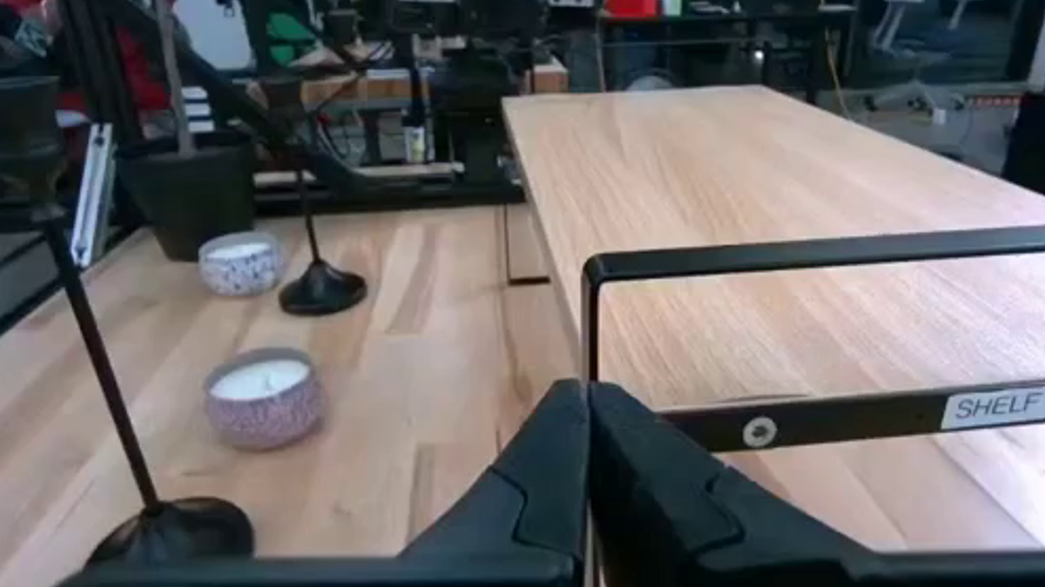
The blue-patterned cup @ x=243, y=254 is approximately 62 mm in width.
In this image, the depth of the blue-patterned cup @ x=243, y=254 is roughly 543 mm.
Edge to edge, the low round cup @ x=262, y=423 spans 60 mm.
